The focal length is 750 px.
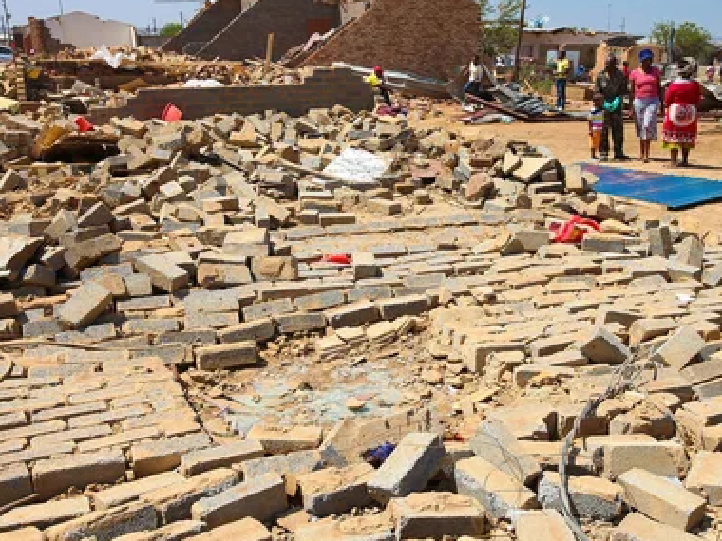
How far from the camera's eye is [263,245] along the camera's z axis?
6.79 metres

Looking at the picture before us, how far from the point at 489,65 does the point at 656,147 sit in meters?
13.9

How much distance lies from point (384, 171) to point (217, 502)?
7.36 m

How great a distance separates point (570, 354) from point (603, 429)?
36.6 inches

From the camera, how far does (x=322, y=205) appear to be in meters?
8.50

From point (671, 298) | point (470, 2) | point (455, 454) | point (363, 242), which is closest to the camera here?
point (455, 454)

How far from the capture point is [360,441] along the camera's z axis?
377cm

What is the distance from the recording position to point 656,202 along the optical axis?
29.1 feet

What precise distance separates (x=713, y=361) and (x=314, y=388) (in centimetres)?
250

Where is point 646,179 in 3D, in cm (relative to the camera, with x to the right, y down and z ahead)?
(385, -123, 995)

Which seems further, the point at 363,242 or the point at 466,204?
the point at 466,204

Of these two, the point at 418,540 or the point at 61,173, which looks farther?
the point at 61,173

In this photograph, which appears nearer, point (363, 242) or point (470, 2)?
point (363, 242)

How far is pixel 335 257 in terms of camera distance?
692 centimetres

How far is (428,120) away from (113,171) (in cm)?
908

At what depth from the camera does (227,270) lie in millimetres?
6353

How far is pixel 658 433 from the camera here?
3.75 m

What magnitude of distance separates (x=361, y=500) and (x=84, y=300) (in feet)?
10.5

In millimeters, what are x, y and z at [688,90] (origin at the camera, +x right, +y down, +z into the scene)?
(4513, -2484, 10183)

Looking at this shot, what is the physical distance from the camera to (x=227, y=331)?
18.1 ft

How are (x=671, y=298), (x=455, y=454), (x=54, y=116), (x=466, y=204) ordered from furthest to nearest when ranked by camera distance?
(x=54, y=116), (x=466, y=204), (x=671, y=298), (x=455, y=454)

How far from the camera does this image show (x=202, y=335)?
5498 millimetres

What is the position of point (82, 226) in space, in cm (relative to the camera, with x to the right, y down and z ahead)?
(-255, -40, 710)
